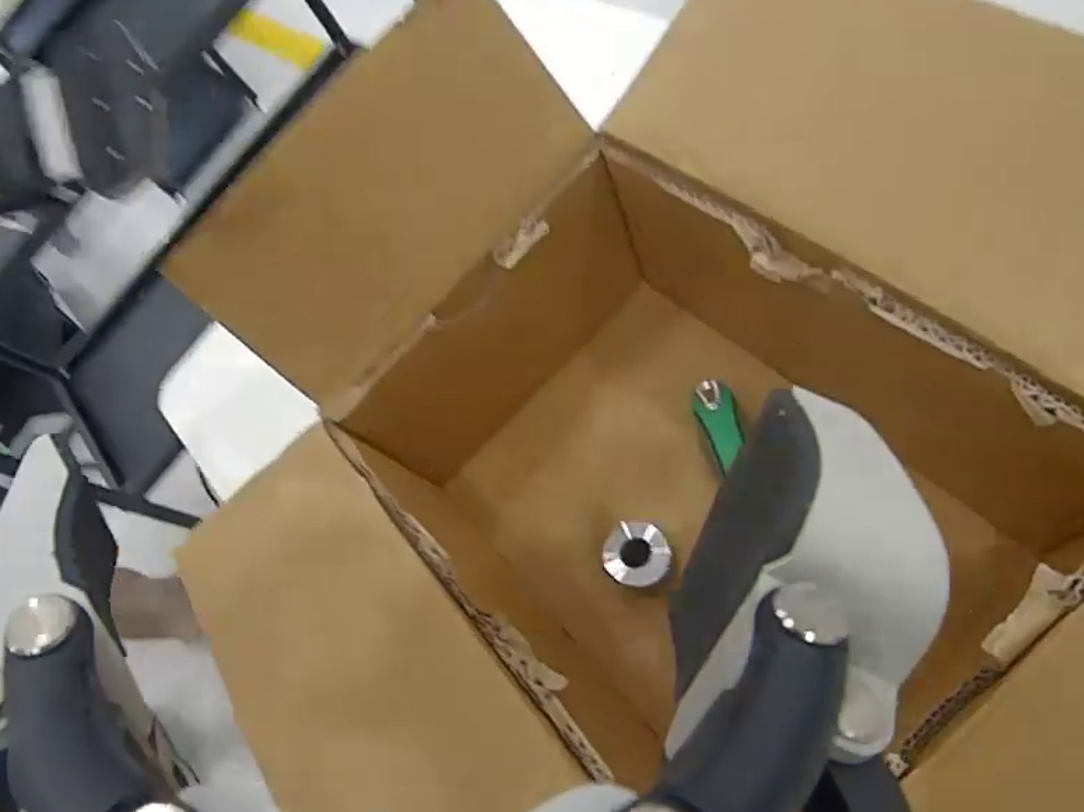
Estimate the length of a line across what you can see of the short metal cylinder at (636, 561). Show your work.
Real size ≈ 3.8 cm
Opposite edges: (632, 589), (642, 521)
Apparent size = √((642 - 632)² + (589 - 521)²) = 69 px
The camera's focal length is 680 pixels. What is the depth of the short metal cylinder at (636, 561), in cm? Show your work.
Distance from the camera = focal length × real size / apparent size = 680 × 3.8 / 69 = 37.4 cm
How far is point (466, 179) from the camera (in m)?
0.385
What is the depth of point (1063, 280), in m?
0.249
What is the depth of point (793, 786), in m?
0.063
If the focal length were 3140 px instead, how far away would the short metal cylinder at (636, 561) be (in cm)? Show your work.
Distance from the camera = focal length × real size / apparent size = 3140 × 3.8 / 69 = 172.9 cm
